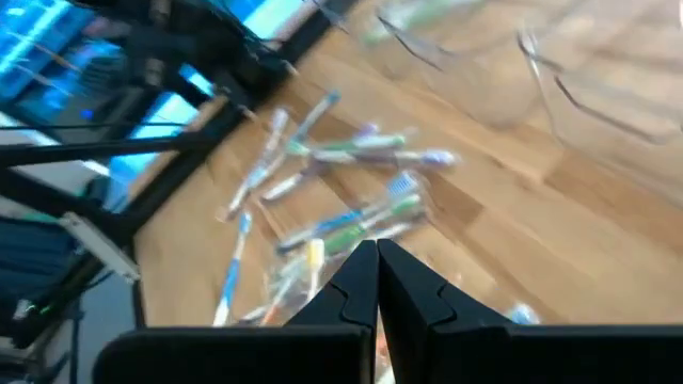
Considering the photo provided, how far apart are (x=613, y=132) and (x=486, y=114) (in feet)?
0.362

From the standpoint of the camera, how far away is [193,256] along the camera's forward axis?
49.2 cm

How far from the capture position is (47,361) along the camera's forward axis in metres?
2.179

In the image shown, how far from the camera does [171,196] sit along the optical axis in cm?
61.9

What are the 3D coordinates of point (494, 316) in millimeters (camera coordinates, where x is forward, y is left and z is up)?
(61, -26, -22)

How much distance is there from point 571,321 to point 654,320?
0.145 feet

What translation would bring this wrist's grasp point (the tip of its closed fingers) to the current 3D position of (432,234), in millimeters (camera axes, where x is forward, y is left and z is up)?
(209, -67, -20)

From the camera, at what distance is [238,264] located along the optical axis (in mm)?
433

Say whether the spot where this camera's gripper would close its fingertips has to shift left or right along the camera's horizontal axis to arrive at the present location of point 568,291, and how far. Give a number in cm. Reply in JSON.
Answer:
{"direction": "right", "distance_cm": 14.5}

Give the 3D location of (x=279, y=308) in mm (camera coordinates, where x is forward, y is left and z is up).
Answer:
(346, 70, -117)

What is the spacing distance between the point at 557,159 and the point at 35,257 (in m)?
3.232

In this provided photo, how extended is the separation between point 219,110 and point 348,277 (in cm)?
64.3

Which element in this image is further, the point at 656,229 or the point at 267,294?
the point at 267,294

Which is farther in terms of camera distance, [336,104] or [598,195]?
[336,104]

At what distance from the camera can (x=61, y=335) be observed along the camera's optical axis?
88.63 inches

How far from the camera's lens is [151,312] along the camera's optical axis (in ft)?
1.577

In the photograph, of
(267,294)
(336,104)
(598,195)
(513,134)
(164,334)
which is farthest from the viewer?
(336,104)

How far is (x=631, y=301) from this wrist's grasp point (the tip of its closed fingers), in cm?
21.2

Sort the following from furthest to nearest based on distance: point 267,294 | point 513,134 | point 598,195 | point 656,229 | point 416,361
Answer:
point 267,294, point 513,134, point 598,195, point 656,229, point 416,361

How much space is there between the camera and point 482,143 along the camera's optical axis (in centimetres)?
33.9

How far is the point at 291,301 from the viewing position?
1.124ft

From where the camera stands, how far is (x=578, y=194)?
27.0 cm

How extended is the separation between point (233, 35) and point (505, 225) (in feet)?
1.591

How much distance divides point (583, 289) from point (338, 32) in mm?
530

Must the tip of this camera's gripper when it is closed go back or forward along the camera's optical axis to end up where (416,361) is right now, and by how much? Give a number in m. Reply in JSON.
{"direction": "back", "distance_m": 0.043}

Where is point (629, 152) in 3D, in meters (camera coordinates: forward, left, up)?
(0.266, -0.218, 0.031)
